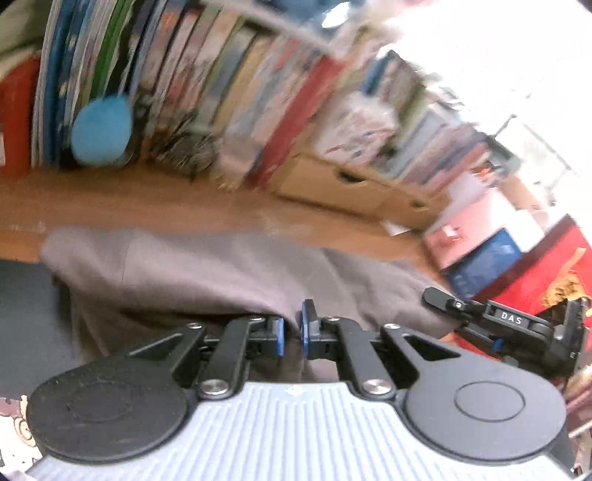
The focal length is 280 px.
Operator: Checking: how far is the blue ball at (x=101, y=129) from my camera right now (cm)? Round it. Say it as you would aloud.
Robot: Twenty-two centimetres
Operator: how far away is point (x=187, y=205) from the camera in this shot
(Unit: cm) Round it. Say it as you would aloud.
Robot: Thirty-two centimetres
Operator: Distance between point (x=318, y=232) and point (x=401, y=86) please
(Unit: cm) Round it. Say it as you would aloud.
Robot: Thirty-one centimetres
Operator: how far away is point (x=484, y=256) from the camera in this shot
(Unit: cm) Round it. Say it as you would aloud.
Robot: Fifty-two centimetres
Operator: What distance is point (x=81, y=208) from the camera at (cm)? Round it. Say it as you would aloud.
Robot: Twenty-three centimetres
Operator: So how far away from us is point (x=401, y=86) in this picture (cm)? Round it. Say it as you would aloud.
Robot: Forty-two centimetres
